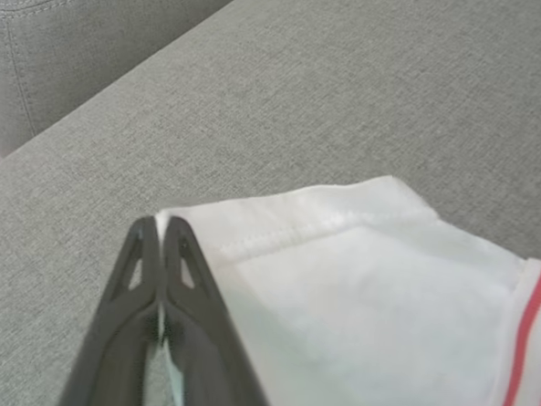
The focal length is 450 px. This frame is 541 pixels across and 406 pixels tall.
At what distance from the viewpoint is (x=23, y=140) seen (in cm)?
34.9

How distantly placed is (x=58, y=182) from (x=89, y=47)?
0.171 m

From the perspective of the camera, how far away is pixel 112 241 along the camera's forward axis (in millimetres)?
175

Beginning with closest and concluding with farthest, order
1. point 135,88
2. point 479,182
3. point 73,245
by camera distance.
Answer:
1. point 73,245
2. point 479,182
3. point 135,88

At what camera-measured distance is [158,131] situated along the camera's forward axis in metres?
0.207

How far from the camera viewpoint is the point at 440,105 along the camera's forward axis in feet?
0.712

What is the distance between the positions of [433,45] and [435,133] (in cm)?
5.5

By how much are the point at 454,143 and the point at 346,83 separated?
0.053 m

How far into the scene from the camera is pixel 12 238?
0.575ft

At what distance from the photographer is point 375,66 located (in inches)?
8.98

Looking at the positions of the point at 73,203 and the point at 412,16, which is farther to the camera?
the point at 412,16

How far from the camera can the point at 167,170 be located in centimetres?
19.4

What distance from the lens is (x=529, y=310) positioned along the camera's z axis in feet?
0.545

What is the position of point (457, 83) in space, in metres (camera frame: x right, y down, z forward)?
(0.082, -0.054, 0.224)

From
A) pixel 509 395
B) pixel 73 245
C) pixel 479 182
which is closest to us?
pixel 509 395

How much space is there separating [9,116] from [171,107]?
0.668ft

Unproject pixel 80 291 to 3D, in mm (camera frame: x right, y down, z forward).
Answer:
(-73, 35, 163)

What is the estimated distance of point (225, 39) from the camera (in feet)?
0.813

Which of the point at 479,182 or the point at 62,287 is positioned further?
the point at 479,182

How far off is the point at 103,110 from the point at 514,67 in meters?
0.196

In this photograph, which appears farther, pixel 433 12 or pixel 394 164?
pixel 433 12

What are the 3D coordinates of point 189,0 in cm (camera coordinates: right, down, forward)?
(-6.6, -16.8, 36.0)

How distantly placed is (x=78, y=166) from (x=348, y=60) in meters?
0.141
